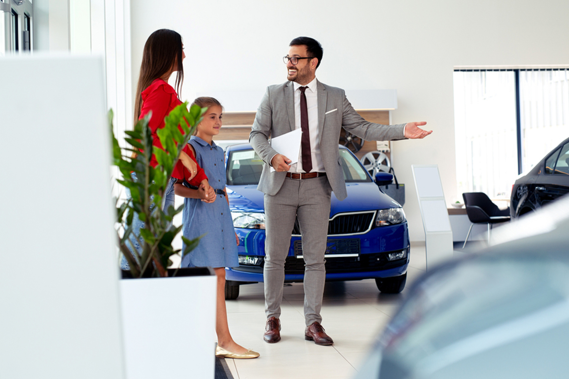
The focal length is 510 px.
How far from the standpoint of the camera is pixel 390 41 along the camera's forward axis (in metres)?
8.10

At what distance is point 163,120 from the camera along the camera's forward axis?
1.87 m

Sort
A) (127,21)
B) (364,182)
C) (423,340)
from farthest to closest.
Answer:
(127,21) → (364,182) → (423,340)

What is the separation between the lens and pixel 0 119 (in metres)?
0.58

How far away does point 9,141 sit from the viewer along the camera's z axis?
584mm

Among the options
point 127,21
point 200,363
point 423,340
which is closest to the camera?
point 423,340

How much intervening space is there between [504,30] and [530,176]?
4542 millimetres

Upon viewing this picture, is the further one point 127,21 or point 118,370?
point 127,21

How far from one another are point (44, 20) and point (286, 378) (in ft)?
8.01

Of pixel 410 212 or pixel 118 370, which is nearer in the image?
pixel 118 370

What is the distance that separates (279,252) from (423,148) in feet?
19.3

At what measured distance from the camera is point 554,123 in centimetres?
837

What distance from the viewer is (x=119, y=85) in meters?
6.70

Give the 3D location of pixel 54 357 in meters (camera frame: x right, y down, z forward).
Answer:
(-0.27, 0.20, 0.60)

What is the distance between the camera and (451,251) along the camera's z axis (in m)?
4.67

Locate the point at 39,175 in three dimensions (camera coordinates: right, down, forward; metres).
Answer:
(-0.28, -0.02, 0.59)

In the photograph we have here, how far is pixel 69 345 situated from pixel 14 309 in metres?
0.08

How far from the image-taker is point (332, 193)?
3.84 metres

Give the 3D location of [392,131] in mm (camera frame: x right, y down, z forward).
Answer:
(562, -303, 2672)

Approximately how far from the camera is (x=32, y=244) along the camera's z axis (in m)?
0.59

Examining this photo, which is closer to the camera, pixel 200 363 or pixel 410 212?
pixel 200 363

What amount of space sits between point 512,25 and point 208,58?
4.92 m

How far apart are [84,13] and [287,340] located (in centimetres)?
349
